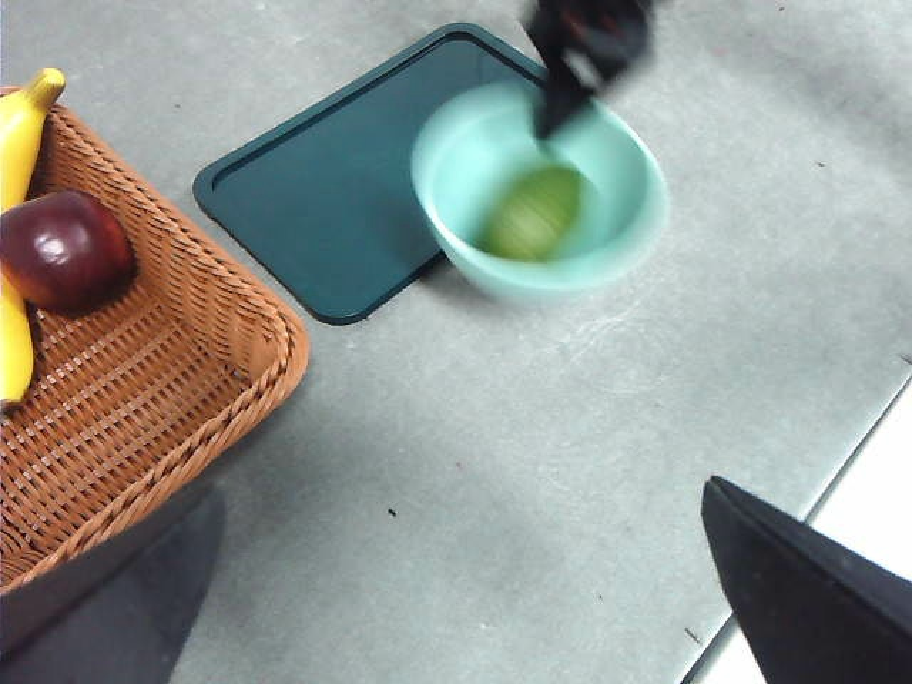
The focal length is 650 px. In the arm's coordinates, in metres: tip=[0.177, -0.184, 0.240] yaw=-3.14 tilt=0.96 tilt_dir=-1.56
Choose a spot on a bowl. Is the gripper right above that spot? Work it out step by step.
Bowl: pixel (476, 143)
Spot straight below the gripper: (475, 672)
Offset right in the image ≈ 0.004 m
Offset up in the image ≈ 0.255 m
Image right, in the arm's axes = (cos(yaw), sin(yaw)) = (cos(-3.14), sin(-3.14)) = (-1.000, -0.002)
Image up, in the arm's axes = (-sin(yaw), cos(yaw)) = (0.002, -1.000)
Move = offset right * image right + offset up * image up = 0.004 * (-1.000, -0.002) + 0.255 * (0.002, -1.000) = (-0.003, -0.255) m
New position = tip + move = (0.177, -0.184) + (-0.003, -0.255) = (0.174, -0.439) m
Length of the move = sqrt((-0.003)^2 + (-0.255)^2) = 0.255 m
Lined up (within 0.02 m)? 0.255 >= 0.02, so no
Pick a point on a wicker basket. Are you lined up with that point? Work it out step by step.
Wicker basket: pixel (157, 381)
Spot straight below the gripper: (475, 672)
Offset right in the image ≈ -0.177 m
Offset up in the image ≈ 0.145 m
Image right, in the arm's axes = (cos(yaw), sin(yaw)) = (cos(-3.14), sin(-3.14)) = (-1.000, -0.002)
Image up, in the arm's axes = (-sin(yaw), cos(yaw)) = (0.002, -1.000)
Move = offset right * image right + offset up * image up = -0.177 * (-1.000, -0.002) + 0.145 * (0.002, -1.000) = (0.177, -0.145) m
New position = tip + move = (0.177, -0.184) + (0.177, -0.145) = (0.354, -0.329) m
Length of the move = sqrt(0.177^2 + (-0.145)^2) = 0.229 m
Lined up (within 0.02 m)? 0.229 >= 0.02, so no
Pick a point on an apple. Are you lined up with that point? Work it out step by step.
Apple: pixel (67, 262)
Spot straight below the gripper: (475, 672)
Offset right in the image ≈ -0.212 m
Offset up in the image ≈ 0.184 m
Image right, in the arm's axes = (cos(yaw), sin(yaw)) = (cos(-3.14), sin(-3.14)) = (-1.000, -0.002)
Image up, in the arm's axes = (-sin(yaw), cos(yaw)) = (0.002, -1.000)
Move = offset right * image right + offset up * image up = -0.212 * (-1.000, -0.002) + 0.184 * (0.002, -1.000) = (0.212, -0.184) m
New position = tip + move = (0.177, -0.184) + (0.212, -0.184) = (0.389, -0.368) m
Length of the move = sqrt(0.212^2 + (-0.184)^2) = 0.281 m
Lined up (within 0.02 m)? 0.281 >= 0.02, so no
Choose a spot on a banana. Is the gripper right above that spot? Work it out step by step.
Banana: pixel (23, 110)
Spot straight below the gripper: (475, 672)
Offset right in the image ≈ -0.255 m
Offset up in the image ≈ 0.276 m
Image right, in the arm's axes = (cos(yaw), sin(yaw)) = (cos(-3.14), sin(-3.14)) = (-1.000, -0.002)
Image up, in the arm's axes = (-sin(yaw), cos(yaw)) = (0.002, -1.000)
Move = offset right * image right + offset up * image up = -0.255 * (-1.000, -0.002) + 0.276 * (0.002, -1.000) = (0.256, -0.275) m
New position = tip + move = (0.177, -0.184) + (0.256, -0.275) = (0.433, -0.459) m
Length of the move = sqrt(0.256^2 + (-0.275)^2) = 0.376 m
Lined up (within 0.02 m)? 0.376 >= 0.02, so no
